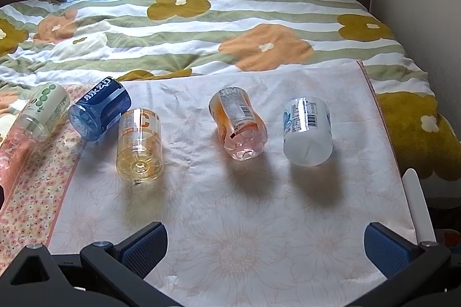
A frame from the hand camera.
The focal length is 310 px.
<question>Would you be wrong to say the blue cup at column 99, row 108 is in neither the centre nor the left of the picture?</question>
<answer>yes</answer>
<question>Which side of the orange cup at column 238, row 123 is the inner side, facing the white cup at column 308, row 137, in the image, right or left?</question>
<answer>right</answer>
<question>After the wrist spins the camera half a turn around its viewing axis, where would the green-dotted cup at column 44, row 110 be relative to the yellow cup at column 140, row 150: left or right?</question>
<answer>right</answer>
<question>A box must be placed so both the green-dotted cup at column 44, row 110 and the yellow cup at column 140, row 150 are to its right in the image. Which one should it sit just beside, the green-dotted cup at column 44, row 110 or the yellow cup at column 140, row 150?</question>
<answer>the green-dotted cup</answer>
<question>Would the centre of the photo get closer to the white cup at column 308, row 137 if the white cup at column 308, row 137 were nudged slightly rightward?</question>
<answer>no</answer>
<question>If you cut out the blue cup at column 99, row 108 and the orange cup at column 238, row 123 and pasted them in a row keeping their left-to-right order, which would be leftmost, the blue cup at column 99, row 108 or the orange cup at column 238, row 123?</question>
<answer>the blue cup</answer>
